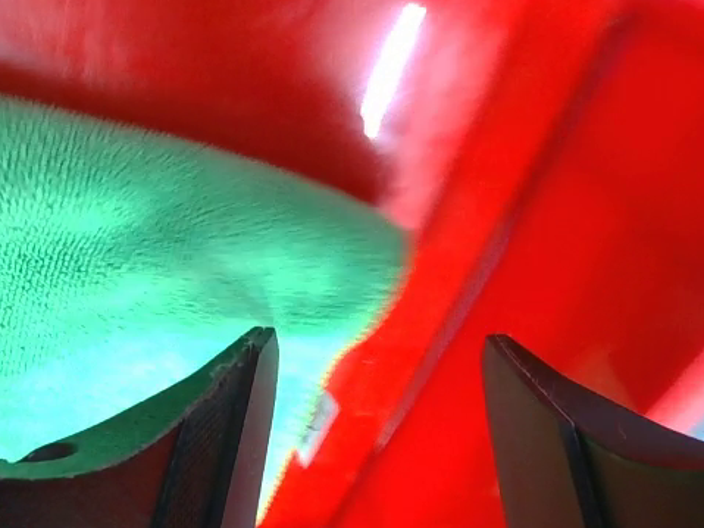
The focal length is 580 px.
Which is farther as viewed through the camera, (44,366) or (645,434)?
(44,366)

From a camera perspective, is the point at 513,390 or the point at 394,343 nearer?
the point at 513,390

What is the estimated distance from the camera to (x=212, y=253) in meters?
0.138

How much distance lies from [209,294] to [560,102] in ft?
0.361

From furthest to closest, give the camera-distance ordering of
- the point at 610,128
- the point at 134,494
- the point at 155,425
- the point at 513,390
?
the point at 610,128, the point at 513,390, the point at 155,425, the point at 134,494

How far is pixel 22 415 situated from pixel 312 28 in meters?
0.131

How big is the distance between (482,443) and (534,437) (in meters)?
0.103

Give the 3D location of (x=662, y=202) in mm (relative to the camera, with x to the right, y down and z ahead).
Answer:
(77, -15, 137)

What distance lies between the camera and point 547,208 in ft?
0.563

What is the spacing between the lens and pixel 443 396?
212 millimetres

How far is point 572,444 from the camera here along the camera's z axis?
0.076 metres

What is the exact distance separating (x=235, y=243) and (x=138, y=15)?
5.2cm

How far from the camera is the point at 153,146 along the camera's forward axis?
12.9cm

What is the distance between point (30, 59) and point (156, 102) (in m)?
0.025

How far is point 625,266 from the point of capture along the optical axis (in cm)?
14.6

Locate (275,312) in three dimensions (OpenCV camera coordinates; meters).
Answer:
(-0.019, 0.012, 0.150)

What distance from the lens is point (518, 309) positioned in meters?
0.181

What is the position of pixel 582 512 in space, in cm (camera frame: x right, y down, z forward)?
(3.0, 3.2, 7.1)

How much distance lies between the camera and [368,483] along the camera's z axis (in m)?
0.253

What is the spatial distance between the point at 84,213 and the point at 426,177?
0.291ft

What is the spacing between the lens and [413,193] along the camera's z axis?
16.8cm

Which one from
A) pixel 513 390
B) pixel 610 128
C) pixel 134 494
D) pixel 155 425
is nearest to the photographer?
pixel 134 494

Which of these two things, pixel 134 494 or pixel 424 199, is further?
pixel 424 199
